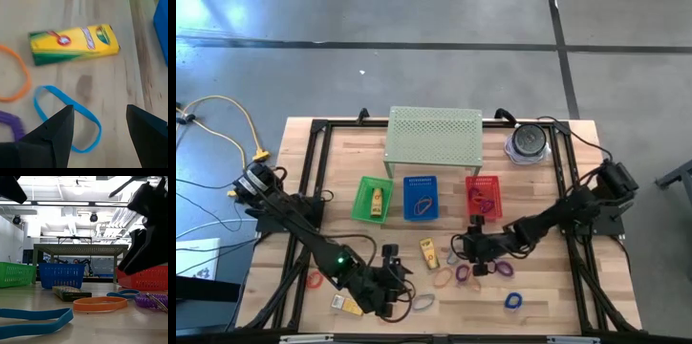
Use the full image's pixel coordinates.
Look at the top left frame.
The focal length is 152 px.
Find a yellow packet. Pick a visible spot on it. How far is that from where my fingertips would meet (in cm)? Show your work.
Where the fingertips would meet: at (103, 109), depth ≈ 10.9 cm
Yellow packet: at (74, 43), depth ≈ 16.6 cm
Ahead = object depth − fingertip depth = 16.6 − 10.9 = 5.7 cm
Right of the fingertips ≈ -2.6 cm
Down from the fingertips ≈ -6.3 cm
Distance = √(ahead² + right² + down²) = √(5.7² + (-2.6)² + (-6.3)²) = 8.9 cm
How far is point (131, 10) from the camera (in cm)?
23.1
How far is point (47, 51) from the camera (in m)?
0.157
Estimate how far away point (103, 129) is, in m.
0.142
